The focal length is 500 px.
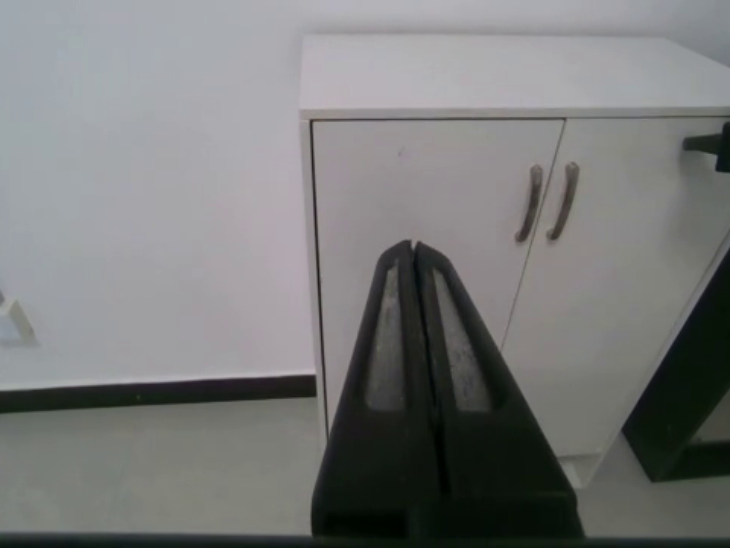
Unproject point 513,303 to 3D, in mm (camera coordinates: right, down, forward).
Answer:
(198, 40, 667)

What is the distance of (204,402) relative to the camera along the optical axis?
1.162 metres

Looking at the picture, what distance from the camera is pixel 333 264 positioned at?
580 millimetres

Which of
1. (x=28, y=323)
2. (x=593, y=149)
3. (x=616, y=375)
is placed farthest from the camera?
(x=28, y=323)

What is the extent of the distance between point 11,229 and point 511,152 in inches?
32.82

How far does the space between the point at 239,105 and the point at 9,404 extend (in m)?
0.890

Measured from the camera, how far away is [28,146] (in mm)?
776

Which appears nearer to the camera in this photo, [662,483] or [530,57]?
[530,57]

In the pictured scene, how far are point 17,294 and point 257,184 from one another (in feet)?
1.708

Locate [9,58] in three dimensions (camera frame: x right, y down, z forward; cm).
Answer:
(-49.3, -29.9, 70.1)

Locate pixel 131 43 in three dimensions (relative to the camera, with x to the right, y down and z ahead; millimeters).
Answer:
(-326, -321, 701)

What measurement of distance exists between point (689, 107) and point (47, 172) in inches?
35.13

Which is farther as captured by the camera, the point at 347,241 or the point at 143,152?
the point at 143,152

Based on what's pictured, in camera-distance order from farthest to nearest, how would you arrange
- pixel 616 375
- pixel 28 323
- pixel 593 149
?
pixel 28 323, pixel 616 375, pixel 593 149

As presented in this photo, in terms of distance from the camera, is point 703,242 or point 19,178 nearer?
point 703,242

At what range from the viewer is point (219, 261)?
93.5 centimetres

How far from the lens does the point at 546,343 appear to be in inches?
28.50

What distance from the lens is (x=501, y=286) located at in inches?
25.31

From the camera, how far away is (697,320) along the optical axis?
0.885 metres

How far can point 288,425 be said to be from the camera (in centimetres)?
112.7

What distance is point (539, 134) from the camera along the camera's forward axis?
512mm

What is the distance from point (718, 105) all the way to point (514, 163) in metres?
0.215

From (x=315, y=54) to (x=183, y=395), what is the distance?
33.00 inches
